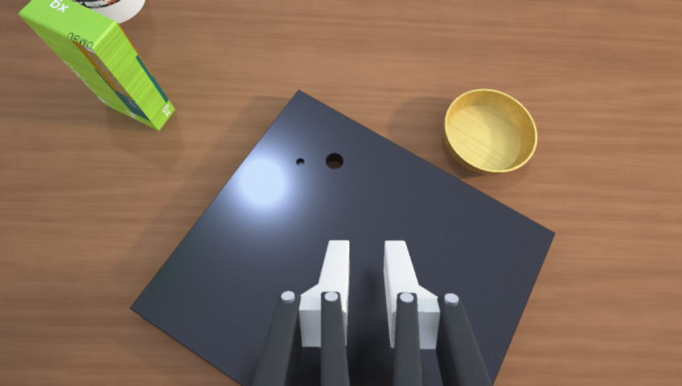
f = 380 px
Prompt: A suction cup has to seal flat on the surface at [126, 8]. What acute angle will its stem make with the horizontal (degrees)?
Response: 0

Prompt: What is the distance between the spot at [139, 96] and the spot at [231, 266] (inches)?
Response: 4

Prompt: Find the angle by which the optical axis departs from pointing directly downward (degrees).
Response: 20

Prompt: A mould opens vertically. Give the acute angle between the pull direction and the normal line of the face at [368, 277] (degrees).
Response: 0

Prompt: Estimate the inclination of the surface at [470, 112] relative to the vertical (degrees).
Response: 90

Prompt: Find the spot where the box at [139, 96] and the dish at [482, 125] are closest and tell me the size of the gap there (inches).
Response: 7

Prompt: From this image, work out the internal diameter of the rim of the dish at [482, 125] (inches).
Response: 2

